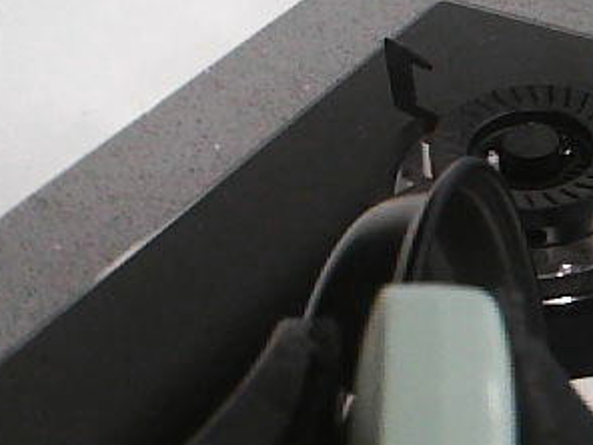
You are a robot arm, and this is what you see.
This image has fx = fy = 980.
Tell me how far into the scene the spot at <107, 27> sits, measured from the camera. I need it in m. 0.621 meters
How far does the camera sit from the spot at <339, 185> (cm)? 59.2 centimeters
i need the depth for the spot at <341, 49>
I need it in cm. 71.2 centimeters
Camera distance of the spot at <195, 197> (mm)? 613 millimeters
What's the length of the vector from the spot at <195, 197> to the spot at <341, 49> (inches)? 6.9 inches
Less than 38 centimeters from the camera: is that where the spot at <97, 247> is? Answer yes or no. no
